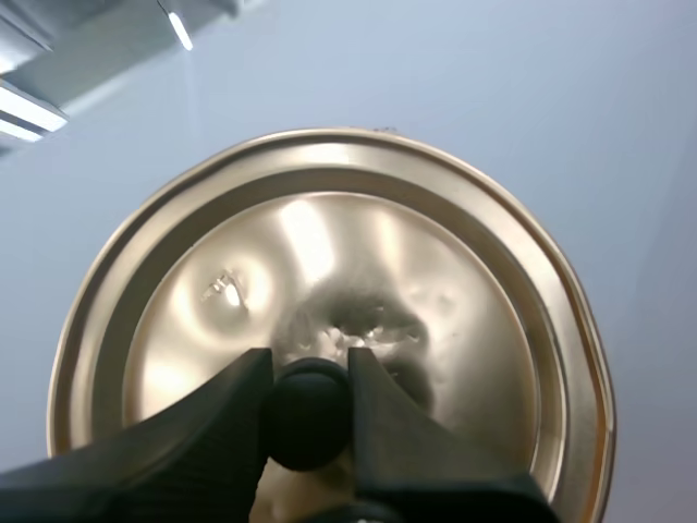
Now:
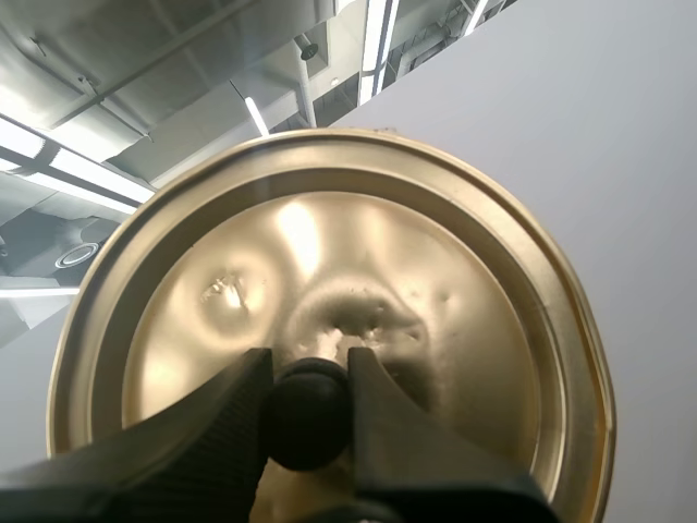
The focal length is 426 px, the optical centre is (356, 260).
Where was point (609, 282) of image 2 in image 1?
[555, 225]
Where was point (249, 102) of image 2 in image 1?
[175, 20]
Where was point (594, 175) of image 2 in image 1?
[547, 110]
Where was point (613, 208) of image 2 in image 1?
[564, 146]
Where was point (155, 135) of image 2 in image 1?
[59, 49]
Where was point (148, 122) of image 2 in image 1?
[49, 31]
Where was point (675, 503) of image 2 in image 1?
hidden
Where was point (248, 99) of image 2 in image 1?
[173, 15]
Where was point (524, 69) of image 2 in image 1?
out of view
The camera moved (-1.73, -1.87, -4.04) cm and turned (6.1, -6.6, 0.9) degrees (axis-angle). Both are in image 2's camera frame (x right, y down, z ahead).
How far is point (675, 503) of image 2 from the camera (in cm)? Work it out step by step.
In image 1: hidden, so can't triangulate
Depth ~ 44.6 cm
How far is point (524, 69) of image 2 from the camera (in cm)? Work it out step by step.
In image 1: out of view, so can't triangulate
Depth ~ 44.0 cm
